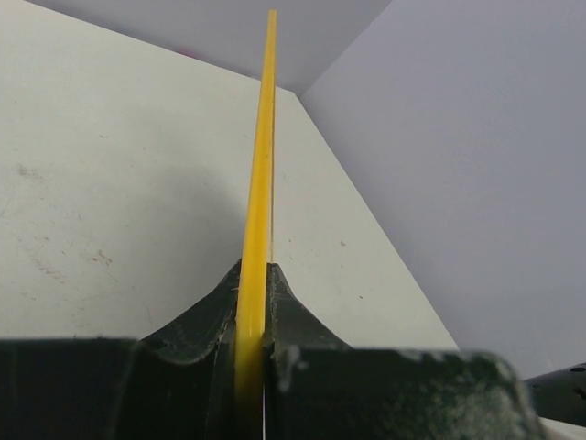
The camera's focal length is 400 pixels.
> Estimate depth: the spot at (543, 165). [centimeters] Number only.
67
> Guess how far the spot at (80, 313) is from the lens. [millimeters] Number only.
293
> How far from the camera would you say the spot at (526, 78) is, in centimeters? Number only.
68
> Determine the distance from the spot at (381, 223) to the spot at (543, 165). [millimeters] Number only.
303
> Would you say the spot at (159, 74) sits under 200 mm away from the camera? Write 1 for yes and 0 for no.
0
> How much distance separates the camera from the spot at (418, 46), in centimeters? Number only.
78
